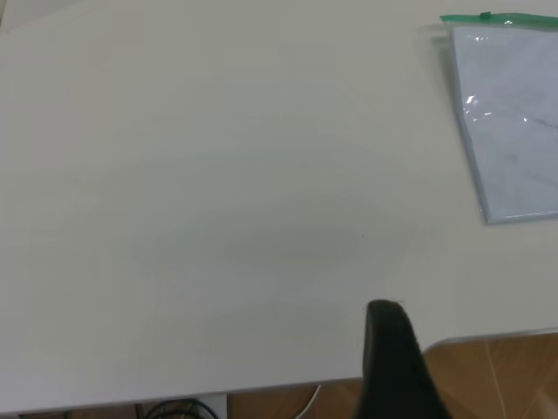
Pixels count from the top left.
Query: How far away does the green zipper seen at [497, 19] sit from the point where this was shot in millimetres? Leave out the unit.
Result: 598
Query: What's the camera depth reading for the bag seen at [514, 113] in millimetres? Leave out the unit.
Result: 549
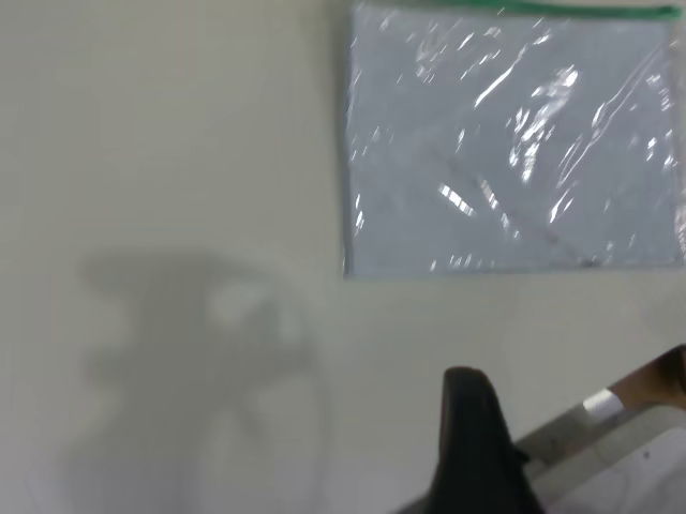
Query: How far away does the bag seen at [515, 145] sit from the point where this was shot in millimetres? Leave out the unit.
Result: 569
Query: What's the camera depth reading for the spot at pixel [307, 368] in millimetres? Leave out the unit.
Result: 526
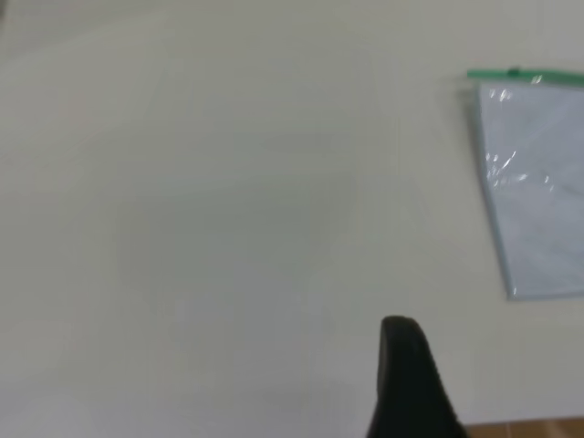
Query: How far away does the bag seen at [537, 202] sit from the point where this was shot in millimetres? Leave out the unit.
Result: 535
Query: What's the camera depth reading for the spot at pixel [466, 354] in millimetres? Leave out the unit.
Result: 481
